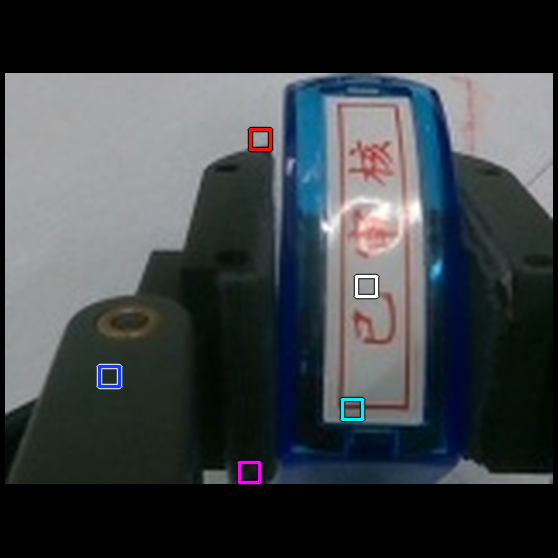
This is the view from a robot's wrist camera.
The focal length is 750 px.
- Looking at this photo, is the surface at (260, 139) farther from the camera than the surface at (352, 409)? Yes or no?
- Yes
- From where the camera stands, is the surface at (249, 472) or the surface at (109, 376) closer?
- The surface at (109, 376)
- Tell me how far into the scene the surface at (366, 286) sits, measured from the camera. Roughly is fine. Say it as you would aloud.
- Ten centimetres
